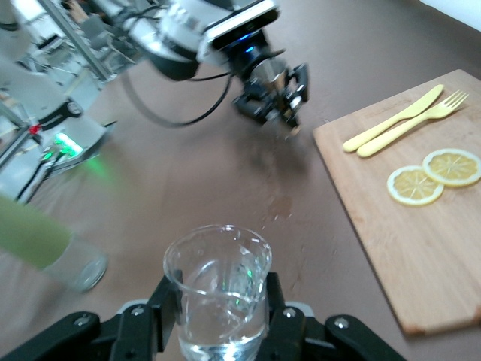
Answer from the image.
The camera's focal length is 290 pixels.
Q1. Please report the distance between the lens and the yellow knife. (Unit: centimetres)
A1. Maybe 41.1 centimeters.

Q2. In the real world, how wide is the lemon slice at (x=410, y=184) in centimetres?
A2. That'd be about 5.6 centimeters.

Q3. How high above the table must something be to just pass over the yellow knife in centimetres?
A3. It reaches 2.6 centimeters.

